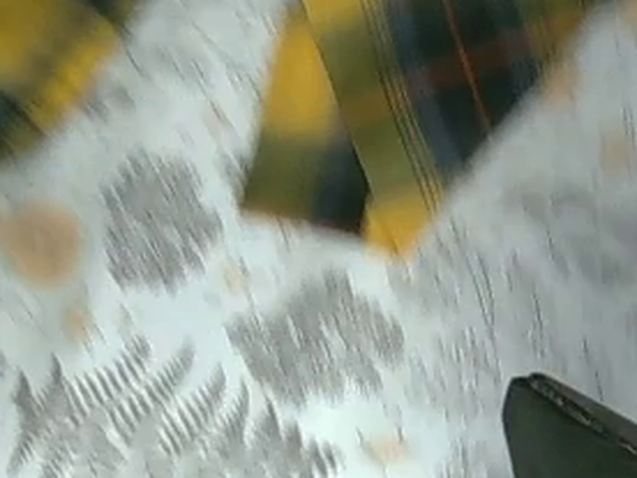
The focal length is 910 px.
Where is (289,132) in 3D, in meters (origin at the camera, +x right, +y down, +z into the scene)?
(-0.013, -0.045, 0.390)

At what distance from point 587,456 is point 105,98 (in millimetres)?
343

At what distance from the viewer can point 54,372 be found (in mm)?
411

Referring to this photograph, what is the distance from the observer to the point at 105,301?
16.11 inches

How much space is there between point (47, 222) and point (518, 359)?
221 millimetres

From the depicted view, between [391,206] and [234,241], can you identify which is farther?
[234,241]

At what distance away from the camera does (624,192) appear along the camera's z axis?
36.8cm

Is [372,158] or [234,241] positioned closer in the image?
[372,158]

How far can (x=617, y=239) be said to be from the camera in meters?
0.367

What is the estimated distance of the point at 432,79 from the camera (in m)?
0.360

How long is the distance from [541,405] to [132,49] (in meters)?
0.328

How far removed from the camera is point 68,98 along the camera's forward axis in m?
0.415

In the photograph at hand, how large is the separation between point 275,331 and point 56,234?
11.5cm

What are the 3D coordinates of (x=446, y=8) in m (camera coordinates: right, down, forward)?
(0.050, -0.091, 0.364)

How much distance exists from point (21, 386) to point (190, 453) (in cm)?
8.8

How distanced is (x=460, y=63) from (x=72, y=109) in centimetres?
18.1

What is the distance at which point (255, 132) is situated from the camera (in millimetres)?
400

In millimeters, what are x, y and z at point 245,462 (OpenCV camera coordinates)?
(-32, 98, 390)

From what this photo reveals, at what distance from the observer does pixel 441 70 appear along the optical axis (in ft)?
1.179

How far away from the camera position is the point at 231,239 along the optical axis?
0.399 metres

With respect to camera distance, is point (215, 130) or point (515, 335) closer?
point (515, 335)
